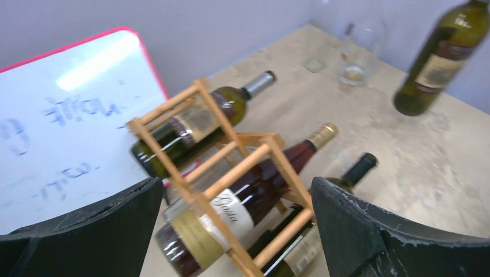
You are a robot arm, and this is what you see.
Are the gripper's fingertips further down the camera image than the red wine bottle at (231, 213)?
No.
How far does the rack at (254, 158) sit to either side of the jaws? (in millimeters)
Close to 15 millimeters right.
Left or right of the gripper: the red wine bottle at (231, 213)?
The red wine bottle at (231, 213)? left.
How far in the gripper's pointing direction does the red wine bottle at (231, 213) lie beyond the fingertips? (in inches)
About 2.2 inches.
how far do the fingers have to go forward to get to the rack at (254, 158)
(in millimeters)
Estimated 96 millimeters.
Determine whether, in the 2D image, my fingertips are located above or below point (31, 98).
In the 2D image, the fingertips are below point (31, 98).
